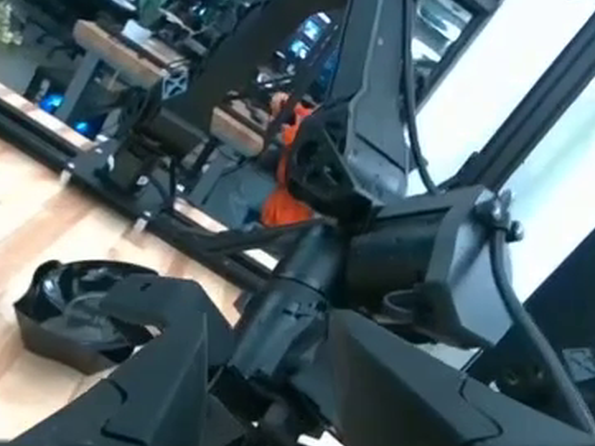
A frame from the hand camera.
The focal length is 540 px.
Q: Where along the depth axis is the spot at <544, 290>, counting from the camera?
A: 3.233 m
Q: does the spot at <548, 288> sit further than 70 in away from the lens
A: yes
